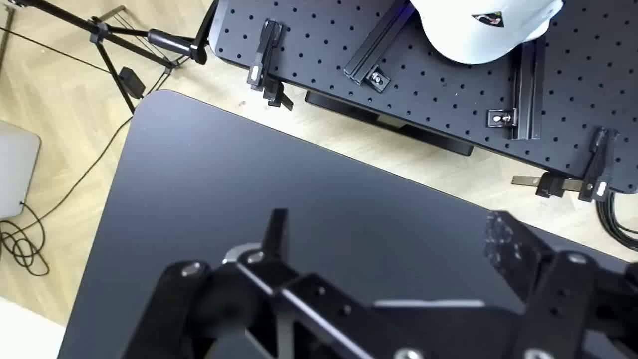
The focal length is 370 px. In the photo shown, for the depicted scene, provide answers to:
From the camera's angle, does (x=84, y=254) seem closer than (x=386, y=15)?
No

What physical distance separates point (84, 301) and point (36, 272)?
121.5 centimetres

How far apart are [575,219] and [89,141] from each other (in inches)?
72.95

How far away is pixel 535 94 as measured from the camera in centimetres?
52.1

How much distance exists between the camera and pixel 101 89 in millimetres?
1438

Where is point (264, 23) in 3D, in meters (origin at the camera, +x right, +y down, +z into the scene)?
(-0.085, -0.238, 0.551)

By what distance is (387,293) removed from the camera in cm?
57.2

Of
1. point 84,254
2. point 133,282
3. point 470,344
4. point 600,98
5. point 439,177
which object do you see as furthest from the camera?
point 84,254

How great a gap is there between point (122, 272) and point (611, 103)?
79.8 cm

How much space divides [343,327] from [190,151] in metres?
0.558

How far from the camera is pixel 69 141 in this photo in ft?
4.820

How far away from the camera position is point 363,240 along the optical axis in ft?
1.870

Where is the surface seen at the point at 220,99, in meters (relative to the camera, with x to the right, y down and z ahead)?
(-0.387, -0.312, 1.401)

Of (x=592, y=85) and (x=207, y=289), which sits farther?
(x=592, y=85)

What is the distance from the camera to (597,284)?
0.350ft

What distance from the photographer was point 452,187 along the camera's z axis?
1333mm

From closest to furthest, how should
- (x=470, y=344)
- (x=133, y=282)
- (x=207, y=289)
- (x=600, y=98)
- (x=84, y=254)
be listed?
(x=470, y=344), (x=207, y=289), (x=600, y=98), (x=133, y=282), (x=84, y=254)

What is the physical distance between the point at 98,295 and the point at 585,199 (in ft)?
2.563

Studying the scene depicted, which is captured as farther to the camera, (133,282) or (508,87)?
(133,282)

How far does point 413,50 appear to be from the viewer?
544mm

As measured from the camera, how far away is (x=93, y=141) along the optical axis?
1.457 metres

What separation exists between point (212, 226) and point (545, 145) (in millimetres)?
523

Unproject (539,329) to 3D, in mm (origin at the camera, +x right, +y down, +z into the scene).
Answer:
(46, 31, 77)
